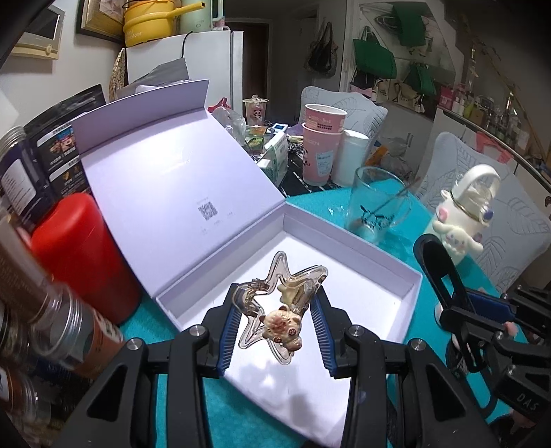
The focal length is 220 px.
farther item, the open white box near 345,242 vs the small bear charm near 282,328 = open white box
the spot at 321,93 z distance from camera (centimeters) = 74.4
closer to viewer the worktop near 418,214 vs the spot at 374,76 = worktop near 418,214
